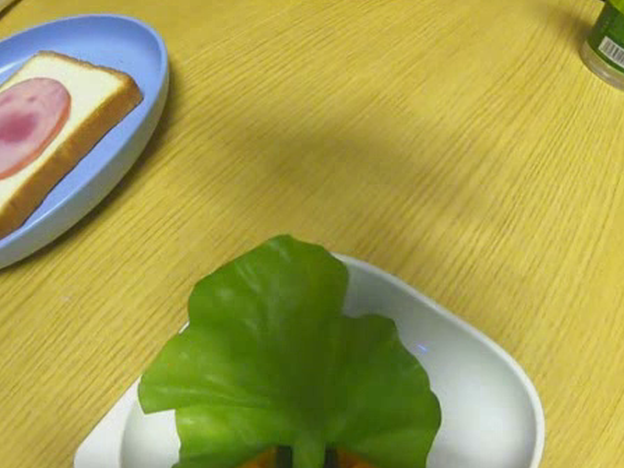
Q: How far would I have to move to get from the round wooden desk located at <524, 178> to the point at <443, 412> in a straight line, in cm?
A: 14 centimetres
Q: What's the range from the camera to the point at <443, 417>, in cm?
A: 15 centimetres
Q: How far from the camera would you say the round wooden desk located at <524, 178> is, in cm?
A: 22 centimetres
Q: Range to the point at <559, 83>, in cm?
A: 27 centimetres
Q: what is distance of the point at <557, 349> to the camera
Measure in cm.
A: 17 centimetres
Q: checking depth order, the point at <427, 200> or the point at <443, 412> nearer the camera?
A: the point at <443, 412>
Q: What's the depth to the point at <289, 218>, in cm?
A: 21 centimetres
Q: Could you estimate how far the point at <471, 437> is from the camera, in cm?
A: 14 centimetres
